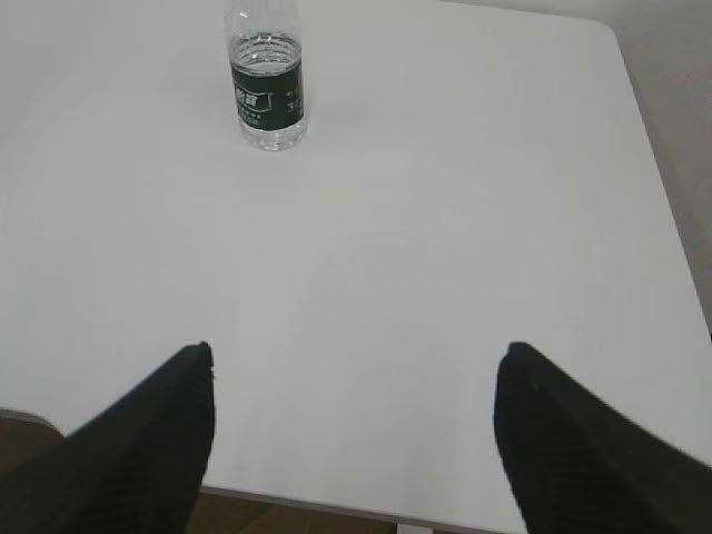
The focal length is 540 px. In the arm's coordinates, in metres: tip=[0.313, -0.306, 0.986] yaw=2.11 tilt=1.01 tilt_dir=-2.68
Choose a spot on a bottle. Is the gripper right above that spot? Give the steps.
Bottle: pixel (260, 27)
Spot straight below the gripper: (297, 511)
Error right in the picture ~ -0.045 m
Error up in the picture ~ 0.317 m
Picture right, in the arm's axes = (cos(yaw), sin(yaw)) = (cos(2.11), sin(2.11)) = (-0.513, 0.858)
Picture up, in the arm's axes = (-sin(yaw), cos(yaw)) = (-0.858, -0.513)
Move = error right * picture right + error up * picture up = -0.045 * (-0.513, 0.858) + 0.317 * (-0.858, -0.513) = (-0.249, -0.201) m
New position = tip + move = (0.313, -0.306) + (-0.249, -0.201) = (0.064, -0.507) m
Distance to move = sqrt((-0.249)**2 + (-0.201)**2) = 0.320 m
Lined up (within 0.02 m)? 0.320 >= 0.02, so no
